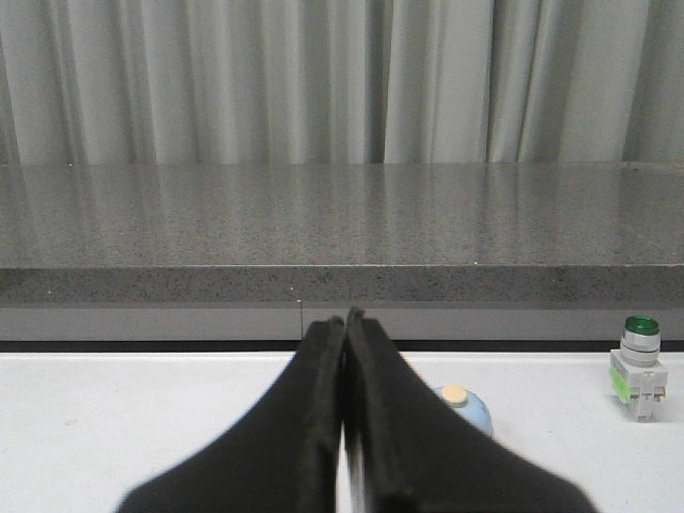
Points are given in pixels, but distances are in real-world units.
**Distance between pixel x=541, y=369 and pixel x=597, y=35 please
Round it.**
The distance of pixel x=541, y=369 from pixel x=597, y=35 is about 82 cm.

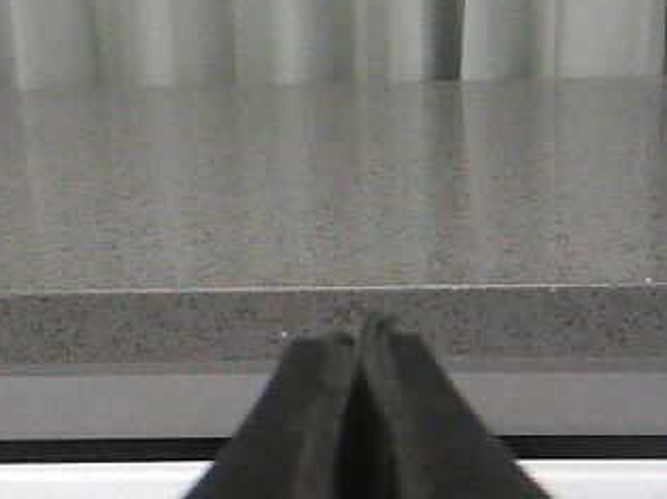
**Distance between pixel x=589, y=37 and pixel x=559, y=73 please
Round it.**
The distance of pixel x=589, y=37 from pixel x=559, y=73 is about 5 cm.

